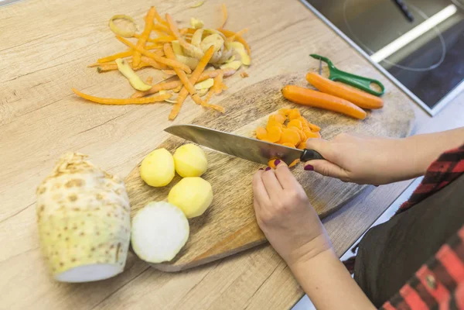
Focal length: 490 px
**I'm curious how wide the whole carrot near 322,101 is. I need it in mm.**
22 mm

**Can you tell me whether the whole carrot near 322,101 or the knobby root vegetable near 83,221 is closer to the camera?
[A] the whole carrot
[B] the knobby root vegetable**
B

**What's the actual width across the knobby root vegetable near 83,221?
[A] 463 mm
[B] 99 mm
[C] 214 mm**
B

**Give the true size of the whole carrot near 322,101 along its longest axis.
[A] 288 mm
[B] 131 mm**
B

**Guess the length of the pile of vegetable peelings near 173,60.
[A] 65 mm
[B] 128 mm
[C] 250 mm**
C

